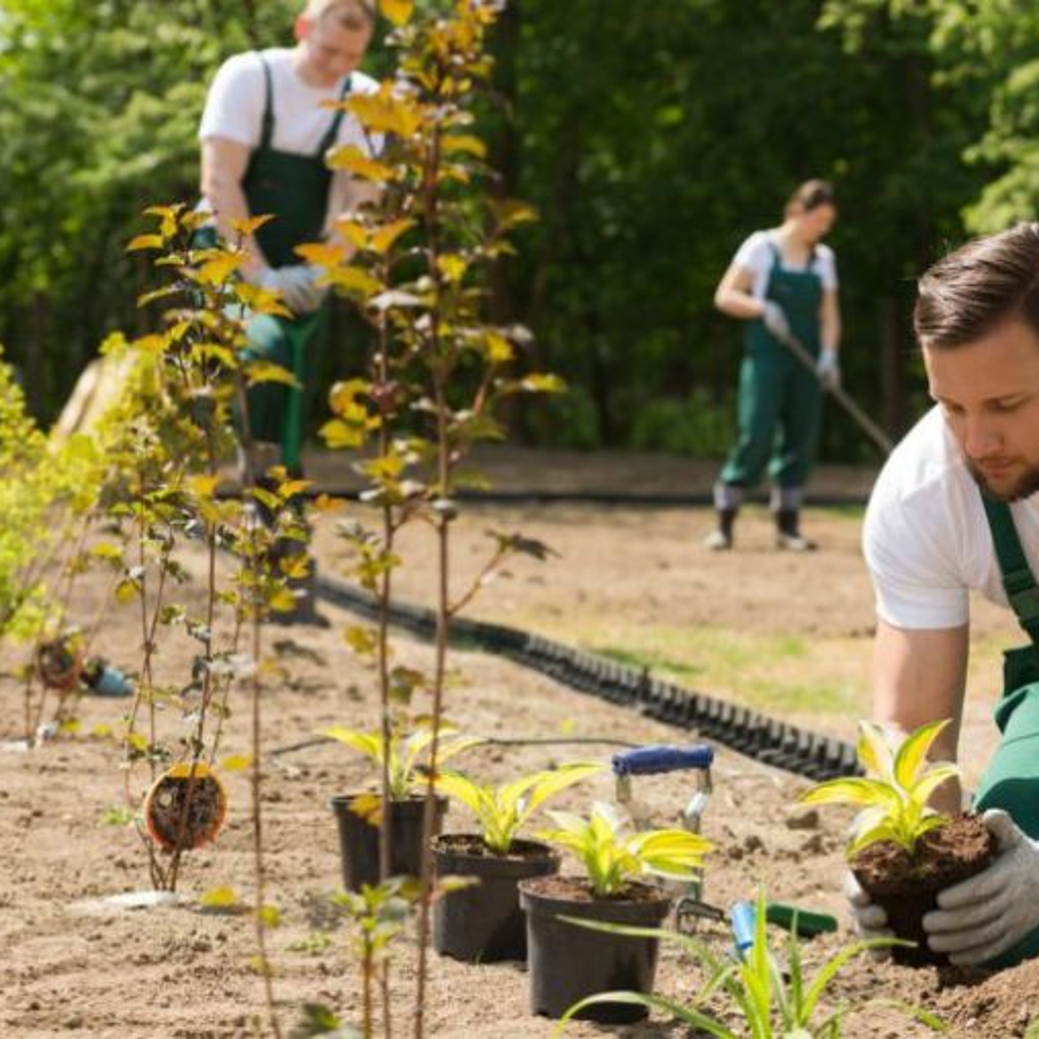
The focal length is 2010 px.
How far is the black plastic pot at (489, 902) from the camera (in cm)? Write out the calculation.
Edges: (477, 834), (477, 964)
Actual span across the line of sight ≈ 20.6 cm
Span in the image = 964 − 834 = 130 px
Distance = focal length × actual span / span in the image = 2010 × 20.6 / 130 = 318.5 cm
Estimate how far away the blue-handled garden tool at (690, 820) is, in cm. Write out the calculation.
Edges: (676, 744), (676, 903)
Actual span across the line of sight ≈ 27.1 cm
Span in the image = 903 − 744 = 159 px
Distance = focal length × actual span / span in the image = 2010 × 27.1 / 159 = 342.6 cm
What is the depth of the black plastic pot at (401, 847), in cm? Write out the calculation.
Edges: (331, 808), (447, 808)
Actual span across the line of sight ≈ 19.6 cm
Span in the image = 447 − 331 = 116 px
Distance = focal length × actual span / span in the image = 2010 × 19.6 / 116 = 339.6 cm
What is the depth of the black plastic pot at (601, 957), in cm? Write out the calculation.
Edges: (521, 905), (669, 905)
Actual span across the line of sight ≈ 20.9 cm
Span in the image = 669 − 521 = 148 px
Distance = focal length × actual span / span in the image = 2010 × 20.9 / 148 = 283.8 cm
